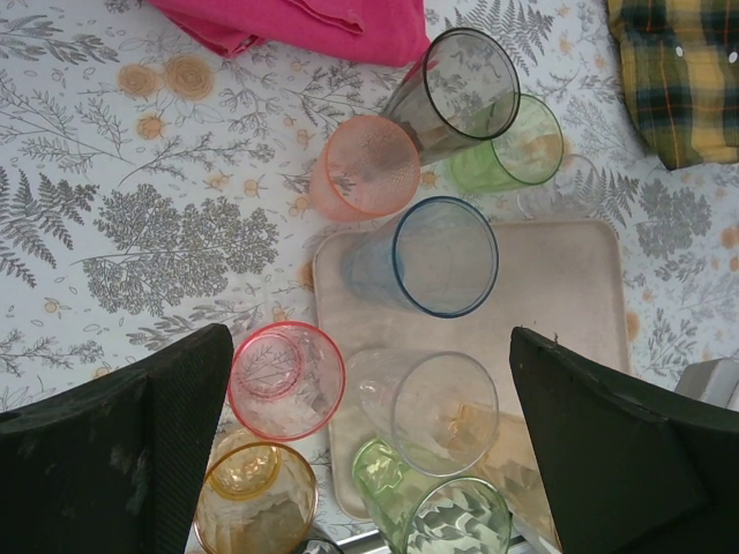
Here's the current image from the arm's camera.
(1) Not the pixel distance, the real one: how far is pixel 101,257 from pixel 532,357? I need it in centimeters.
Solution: 34.6 cm
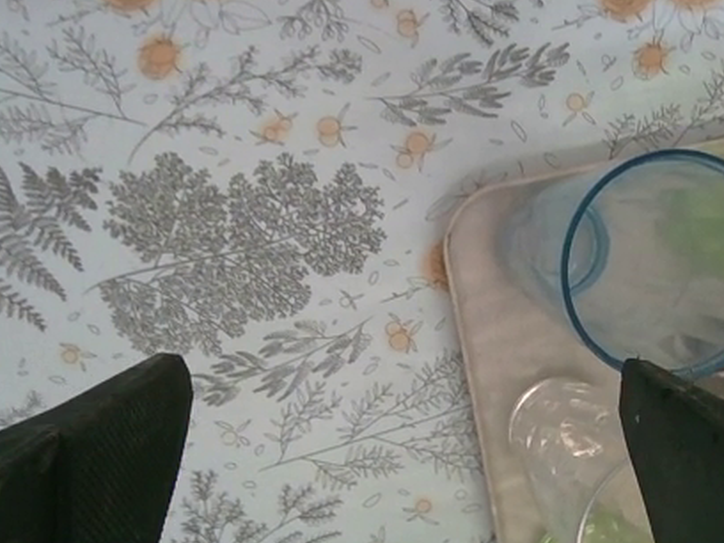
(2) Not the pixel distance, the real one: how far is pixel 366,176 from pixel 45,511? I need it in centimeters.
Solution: 29.7 cm
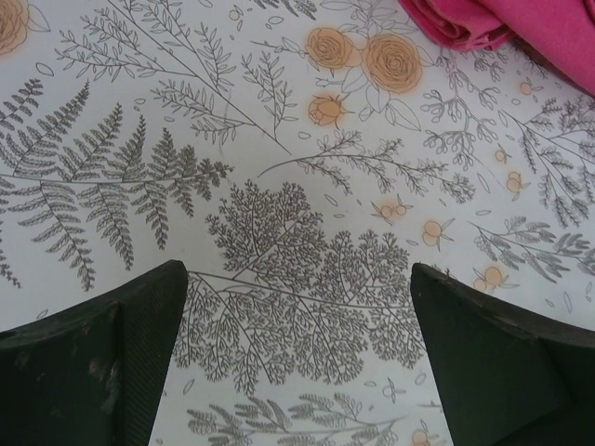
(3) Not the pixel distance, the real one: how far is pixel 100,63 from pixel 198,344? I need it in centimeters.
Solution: 15.0 cm
